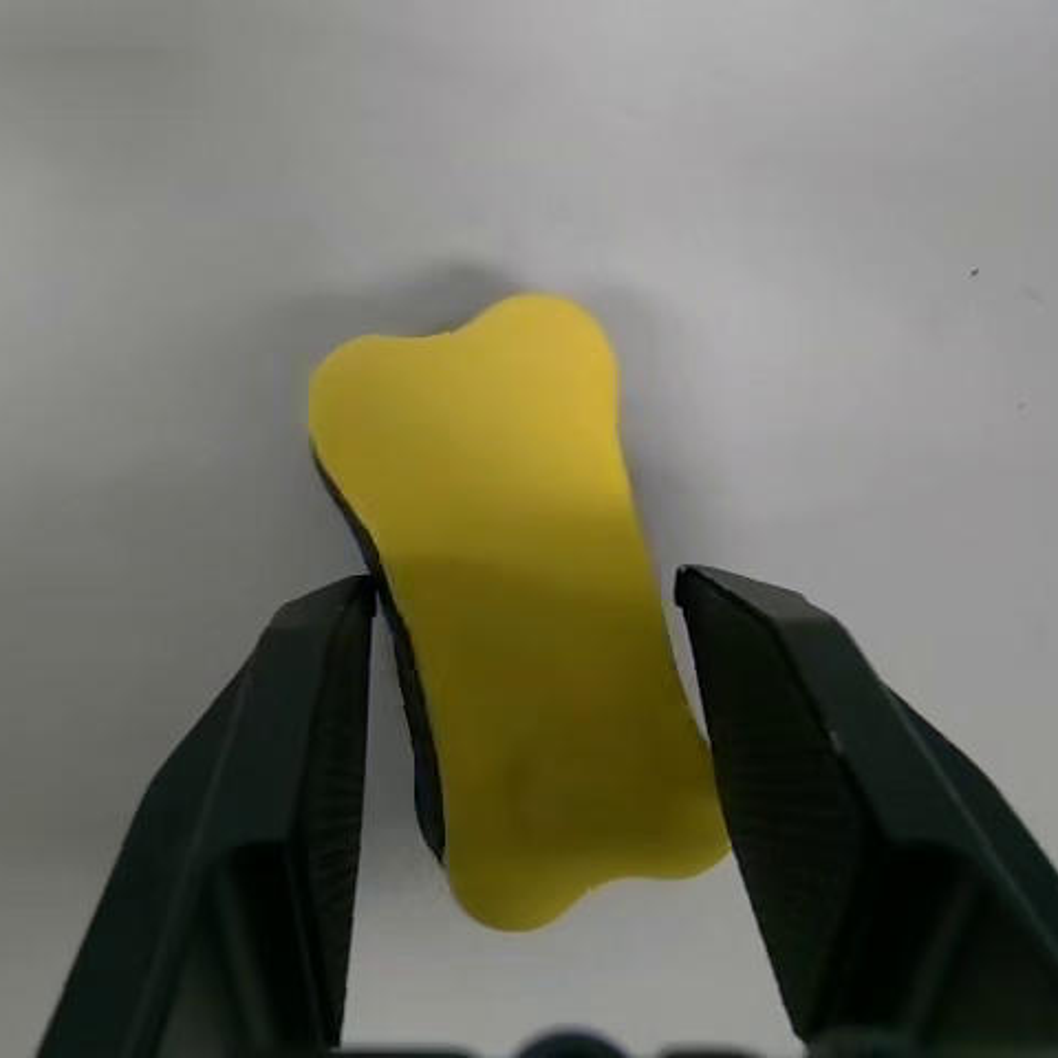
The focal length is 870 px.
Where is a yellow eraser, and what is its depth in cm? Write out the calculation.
Position in the image: (466, 446)
Endpoints: (445, 333), (591, 887)
Size in pixels = √((591 − 445)² + (887 − 333)²) = 573 px
Physical size ≈ 6.4 cm
Distance from the camera = focal length × physical size / size in pixels = 870 × 6.4 / 573 = 9.7 cm
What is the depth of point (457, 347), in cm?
10.3
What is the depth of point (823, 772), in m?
0.068
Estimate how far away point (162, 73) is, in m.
0.118
